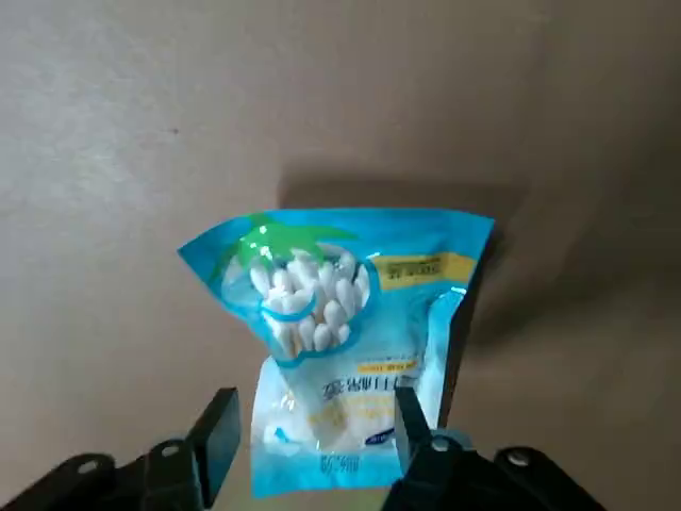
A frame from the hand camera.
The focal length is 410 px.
### Give me the depth of pixel [213, 77]. Answer in centimetres.
11.7

### Tell me which of pixel [294, 86] and pixel [269, 198] sits nearer to the lens.
pixel [294, 86]

### Depth to pixel [312, 417], please. Answer in centimetres.
17.9

### What's the camera-distance offset of pixel [149, 310] beyond pixel [528, 51]? Answer in centimetres.
7.0

### Need depth of pixel [616, 89] from the camera. Answer in centimetres.
10.7

### Next, the distance between pixel [528, 51] and pixel [213, 77]. Answer in centimetres.
8.5

